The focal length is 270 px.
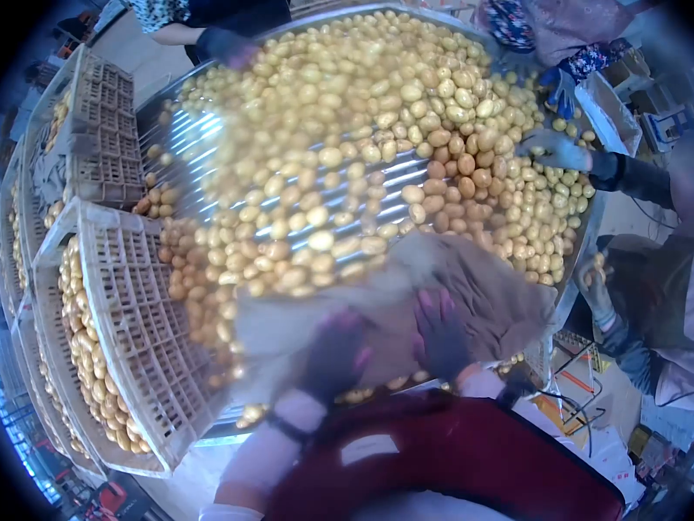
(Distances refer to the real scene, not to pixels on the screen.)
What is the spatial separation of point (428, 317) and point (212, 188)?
52.7 cm

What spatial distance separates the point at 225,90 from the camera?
0.504 meters

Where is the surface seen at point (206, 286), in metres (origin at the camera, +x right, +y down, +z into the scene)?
(-0.303, 0.054, 0.515)

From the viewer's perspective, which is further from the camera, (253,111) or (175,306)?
(175,306)

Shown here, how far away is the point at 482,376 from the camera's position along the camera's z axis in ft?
1.282

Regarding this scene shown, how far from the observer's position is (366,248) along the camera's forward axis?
504 mm

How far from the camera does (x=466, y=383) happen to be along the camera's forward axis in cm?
39.0

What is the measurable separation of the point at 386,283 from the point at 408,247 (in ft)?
0.258

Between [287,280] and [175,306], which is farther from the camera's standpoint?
[175,306]

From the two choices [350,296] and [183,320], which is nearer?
[350,296]

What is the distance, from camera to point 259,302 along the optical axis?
494 mm

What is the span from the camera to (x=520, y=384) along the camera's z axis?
354 millimetres

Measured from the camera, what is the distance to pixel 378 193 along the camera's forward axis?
0.501 meters

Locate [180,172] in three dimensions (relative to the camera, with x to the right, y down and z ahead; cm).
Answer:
(-41.8, -22.0, 54.5)

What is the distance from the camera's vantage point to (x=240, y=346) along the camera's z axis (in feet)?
1.623

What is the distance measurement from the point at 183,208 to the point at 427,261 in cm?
55.8

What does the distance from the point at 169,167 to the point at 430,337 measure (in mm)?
729

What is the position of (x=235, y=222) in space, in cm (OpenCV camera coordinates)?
(-23.5, -8.0, 52.1)

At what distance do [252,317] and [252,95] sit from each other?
0.478m

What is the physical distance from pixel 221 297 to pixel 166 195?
0.993 ft

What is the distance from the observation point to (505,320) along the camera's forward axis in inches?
18.08
